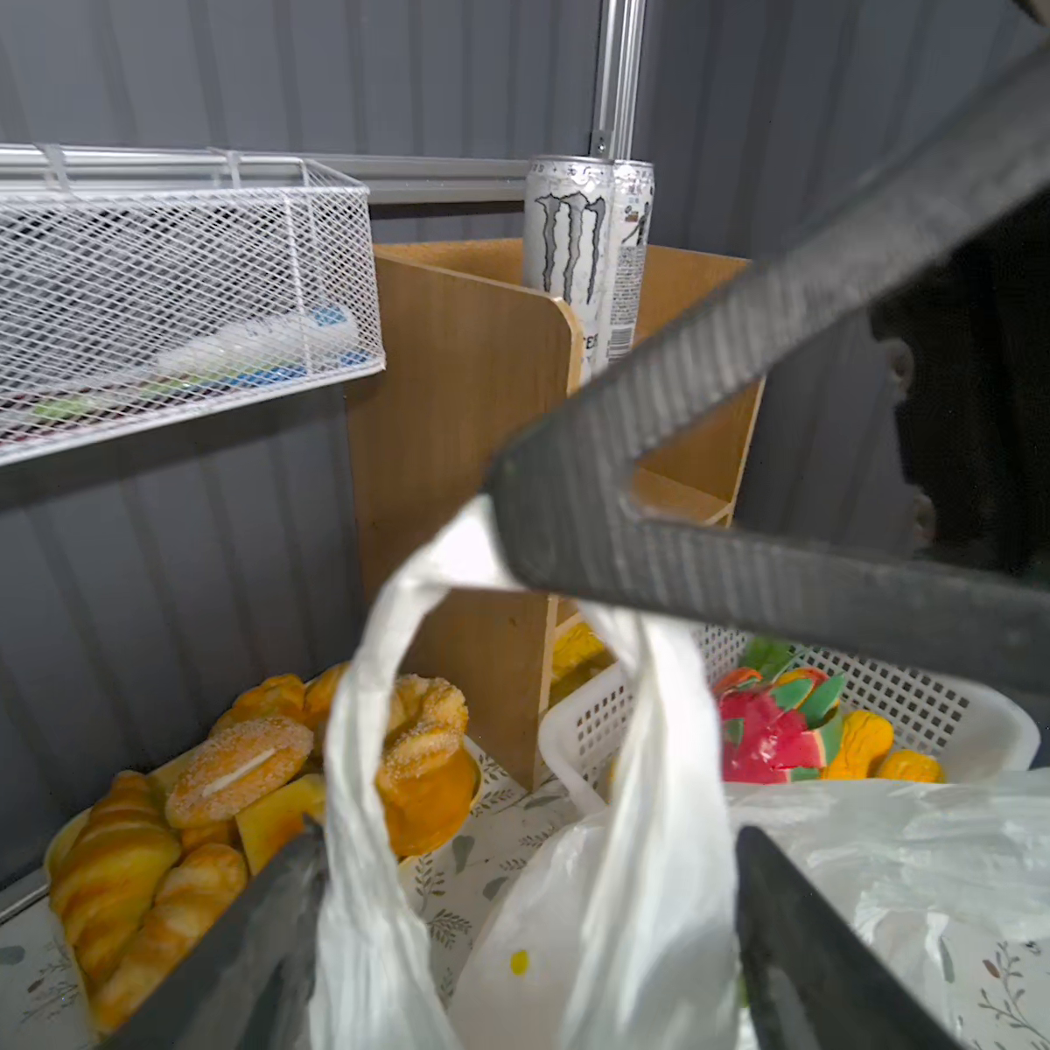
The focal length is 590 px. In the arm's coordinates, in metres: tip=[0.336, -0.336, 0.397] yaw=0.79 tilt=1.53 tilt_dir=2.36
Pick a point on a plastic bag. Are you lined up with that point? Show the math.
Plastic bag: pixel (647, 968)
Where the gripper would land if lowered straight down: (517, 866)
Error right in the image ~ 0.020 m
Error up in the image ~ -0.010 m
Image right, in the arm's axes = (cos(yaw), sin(yaw)) = (cos(0.79), sin(0.79)) = (0.704, 0.710)
Image up, in the arm's axes = (-sin(yaw), cos(yaw)) = (-0.710, 0.704)
Move = error right * image right + error up * image up = 0.020 * (0.704, 0.710) + (-0.010) * (-0.710, 0.704) = (0.021, 0.007) m
Target = tip + move = (0.336, -0.336) + (0.021, 0.007) = (0.357, -0.329) m
Length of the move = sqrt(0.021**2 + 0.007**2) = 0.022 m
Lined up (within 0.02 m)? 0.022 >= 0.02, so no
